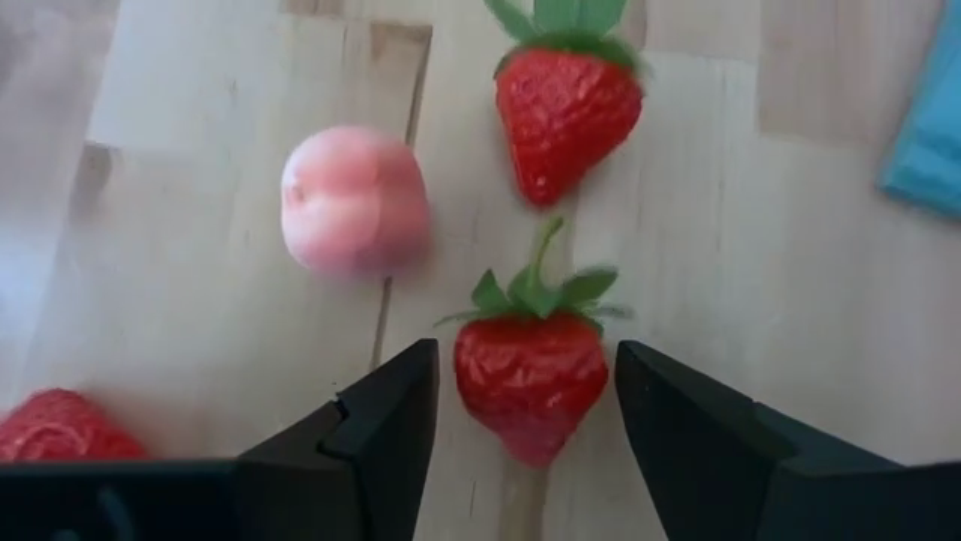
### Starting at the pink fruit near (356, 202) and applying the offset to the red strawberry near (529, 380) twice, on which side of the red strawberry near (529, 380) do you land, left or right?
right

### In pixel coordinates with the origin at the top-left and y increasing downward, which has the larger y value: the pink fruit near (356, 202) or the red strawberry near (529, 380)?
the red strawberry

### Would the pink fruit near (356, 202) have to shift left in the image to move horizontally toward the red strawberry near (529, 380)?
no

